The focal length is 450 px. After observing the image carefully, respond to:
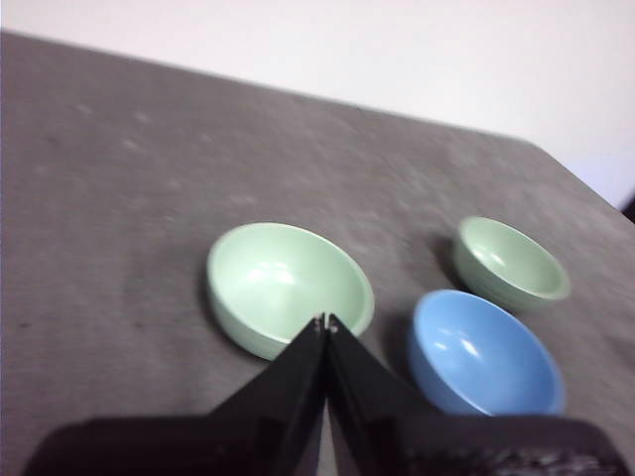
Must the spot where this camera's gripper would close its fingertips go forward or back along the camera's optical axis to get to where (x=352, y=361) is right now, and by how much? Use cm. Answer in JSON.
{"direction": "back", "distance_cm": 3.3}

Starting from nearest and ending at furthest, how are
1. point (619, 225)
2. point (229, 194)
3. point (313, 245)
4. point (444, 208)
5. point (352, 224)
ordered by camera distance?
point (313, 245) < point (229, 194) < point (352, 224) < point (444, 208) < point (619, 225)

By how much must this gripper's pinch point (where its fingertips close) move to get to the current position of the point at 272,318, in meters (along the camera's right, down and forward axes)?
(-0.046, 0.044, 0.265)

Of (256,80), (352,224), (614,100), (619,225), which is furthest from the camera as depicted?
(614,100)

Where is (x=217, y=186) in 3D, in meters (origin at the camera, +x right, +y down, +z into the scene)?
(-0.125, -0.061, 0.527)

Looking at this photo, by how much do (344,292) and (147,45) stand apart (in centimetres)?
55.2

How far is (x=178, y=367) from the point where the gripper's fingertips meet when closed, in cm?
23.8

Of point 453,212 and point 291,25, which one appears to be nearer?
point 453,212

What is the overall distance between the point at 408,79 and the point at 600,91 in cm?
54.3

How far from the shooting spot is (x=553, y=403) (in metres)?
0.37

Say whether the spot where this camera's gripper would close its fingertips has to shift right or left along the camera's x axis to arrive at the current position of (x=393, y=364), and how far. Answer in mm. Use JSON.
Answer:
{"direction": "right", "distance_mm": 64}

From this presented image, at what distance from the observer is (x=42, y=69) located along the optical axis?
23.02 inches

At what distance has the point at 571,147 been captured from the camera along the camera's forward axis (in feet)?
4.02

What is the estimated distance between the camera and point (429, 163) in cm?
83.0

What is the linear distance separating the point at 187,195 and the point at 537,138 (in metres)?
0.98

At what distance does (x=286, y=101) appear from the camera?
0.81 m

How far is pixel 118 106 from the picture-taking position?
1.909 feet

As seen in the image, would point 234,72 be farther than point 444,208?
Yes

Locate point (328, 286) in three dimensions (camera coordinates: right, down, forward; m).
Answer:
(0.004, 0.044, 0.420)

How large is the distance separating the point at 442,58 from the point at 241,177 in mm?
578

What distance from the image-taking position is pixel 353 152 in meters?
0.75

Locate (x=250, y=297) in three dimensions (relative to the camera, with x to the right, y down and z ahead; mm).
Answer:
(-66, 53, 400)

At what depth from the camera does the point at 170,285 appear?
390mm

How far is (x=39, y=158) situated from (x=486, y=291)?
49.6 centimetres

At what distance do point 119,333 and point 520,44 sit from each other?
3.190 feet

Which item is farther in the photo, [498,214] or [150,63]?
[498,214]

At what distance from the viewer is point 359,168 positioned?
70.8cm
